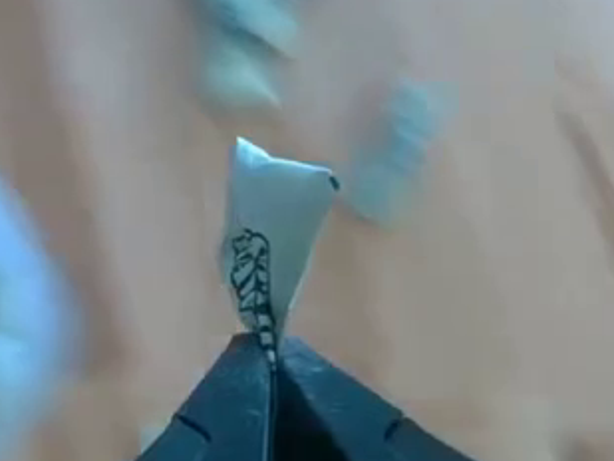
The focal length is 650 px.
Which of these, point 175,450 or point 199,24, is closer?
point 175,450

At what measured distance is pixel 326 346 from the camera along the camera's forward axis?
23.4 cm

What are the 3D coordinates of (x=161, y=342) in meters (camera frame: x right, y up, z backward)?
(-0.053, -0.041, -0.229)

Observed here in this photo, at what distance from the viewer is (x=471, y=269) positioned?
0.245 metres

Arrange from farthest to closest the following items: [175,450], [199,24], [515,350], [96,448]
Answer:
1. [199,24]
2. [515,350]
3. [96,448]
4. [175,450]

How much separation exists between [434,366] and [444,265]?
37mm

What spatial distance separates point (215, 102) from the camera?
0.252 meters

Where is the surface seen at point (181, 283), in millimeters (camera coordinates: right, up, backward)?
(-47, -20, -235)

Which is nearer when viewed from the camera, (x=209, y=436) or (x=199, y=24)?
(x=209, y=436)

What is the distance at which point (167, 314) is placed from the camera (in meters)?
0.232

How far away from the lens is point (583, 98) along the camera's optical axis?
26.3 cm

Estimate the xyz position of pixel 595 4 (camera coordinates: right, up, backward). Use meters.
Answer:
(0.111, 0.088, -0.273)

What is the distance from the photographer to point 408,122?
0.840ft

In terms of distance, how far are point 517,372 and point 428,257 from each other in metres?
0.050

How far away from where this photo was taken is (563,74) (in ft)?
0.870

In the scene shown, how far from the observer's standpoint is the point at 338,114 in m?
0.255

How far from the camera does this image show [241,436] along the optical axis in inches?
2.74

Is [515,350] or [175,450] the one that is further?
[515,350]

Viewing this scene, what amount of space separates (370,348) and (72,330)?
0.109 metres

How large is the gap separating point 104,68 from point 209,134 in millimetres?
52

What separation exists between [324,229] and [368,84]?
61 mm

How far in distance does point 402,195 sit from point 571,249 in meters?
0.063

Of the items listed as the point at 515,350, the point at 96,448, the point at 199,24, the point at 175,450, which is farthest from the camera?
the point at 199,24
